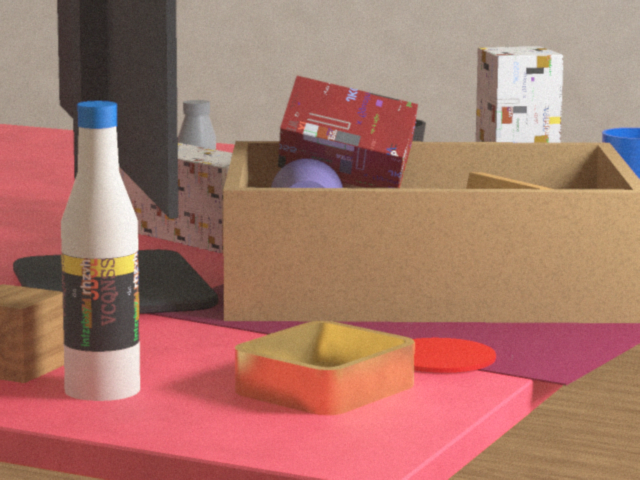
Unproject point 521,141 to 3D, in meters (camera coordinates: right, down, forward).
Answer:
(0.210, -0.102, 2.091)

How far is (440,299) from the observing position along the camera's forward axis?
71.29 inches

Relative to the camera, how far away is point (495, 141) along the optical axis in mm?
2088

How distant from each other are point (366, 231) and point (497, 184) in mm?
143

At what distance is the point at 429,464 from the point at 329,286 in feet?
1.269

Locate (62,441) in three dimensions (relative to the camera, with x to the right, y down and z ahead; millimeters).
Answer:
(-191, 150, 1492)

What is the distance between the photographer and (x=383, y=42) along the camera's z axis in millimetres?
5074

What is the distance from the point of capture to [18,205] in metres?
2.321

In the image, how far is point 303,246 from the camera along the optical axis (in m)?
1.800

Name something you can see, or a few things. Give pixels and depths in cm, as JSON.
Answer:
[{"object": "coaster", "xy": [451, 355], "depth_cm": 169.3}, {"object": "box", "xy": [348, 132], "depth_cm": 194.8}]

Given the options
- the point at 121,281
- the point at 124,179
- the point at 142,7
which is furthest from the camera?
the point at 124,179

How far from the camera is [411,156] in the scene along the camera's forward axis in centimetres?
203.3

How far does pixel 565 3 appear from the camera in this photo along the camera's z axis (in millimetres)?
5070

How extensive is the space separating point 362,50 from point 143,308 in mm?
3298

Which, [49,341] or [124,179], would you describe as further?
[124,179]

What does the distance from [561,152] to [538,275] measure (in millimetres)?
261

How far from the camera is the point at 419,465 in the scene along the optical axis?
1434mm
